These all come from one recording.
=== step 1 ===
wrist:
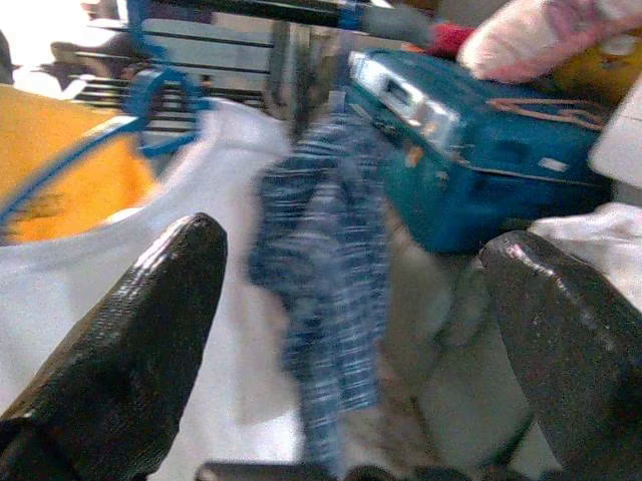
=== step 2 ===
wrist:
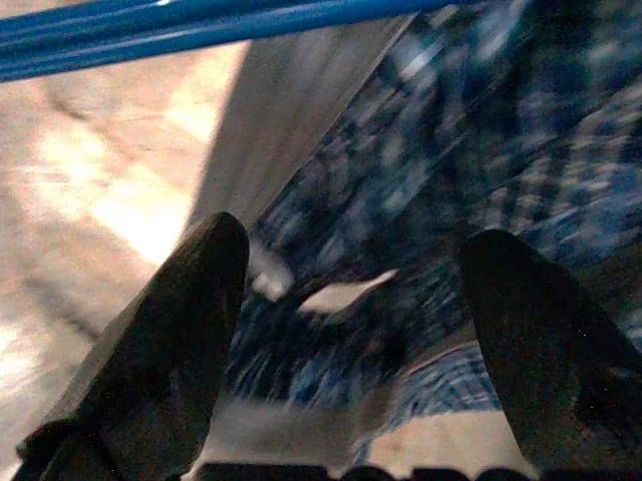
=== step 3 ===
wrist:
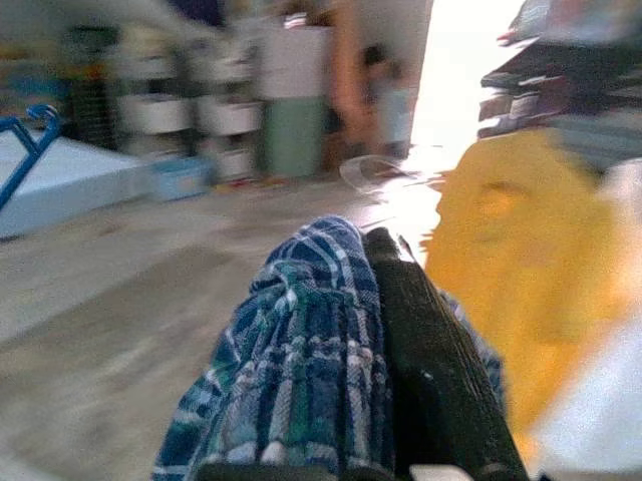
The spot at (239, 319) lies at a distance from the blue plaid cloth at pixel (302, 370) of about 23 mm.
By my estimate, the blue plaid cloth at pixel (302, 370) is 59 mm from the camera.
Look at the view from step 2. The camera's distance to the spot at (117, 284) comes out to 708 mm.
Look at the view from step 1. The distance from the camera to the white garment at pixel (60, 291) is 250 mm.
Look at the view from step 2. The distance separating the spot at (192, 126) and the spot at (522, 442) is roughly 939 mm.
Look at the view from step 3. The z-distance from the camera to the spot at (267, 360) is 61 mm.
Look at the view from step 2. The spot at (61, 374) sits 623 mm from the camera.
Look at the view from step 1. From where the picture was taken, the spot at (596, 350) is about 64 mm away.
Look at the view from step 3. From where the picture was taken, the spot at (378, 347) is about 62 mm away.
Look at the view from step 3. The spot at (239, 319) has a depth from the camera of 77 mm.
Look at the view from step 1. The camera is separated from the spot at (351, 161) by 339 mm.
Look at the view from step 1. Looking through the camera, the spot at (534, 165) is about 685 mm away.
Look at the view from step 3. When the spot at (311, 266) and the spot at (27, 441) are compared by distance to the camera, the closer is the spot at (311, 266).
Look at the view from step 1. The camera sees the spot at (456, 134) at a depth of 685 mm.
